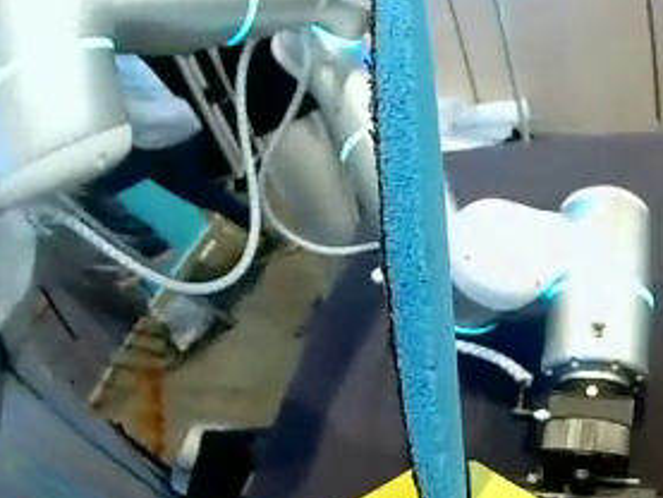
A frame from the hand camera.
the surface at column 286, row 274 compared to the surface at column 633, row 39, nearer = surface at column 633, row 39
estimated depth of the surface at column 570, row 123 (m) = 1.89
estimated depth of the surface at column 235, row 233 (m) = 2.74
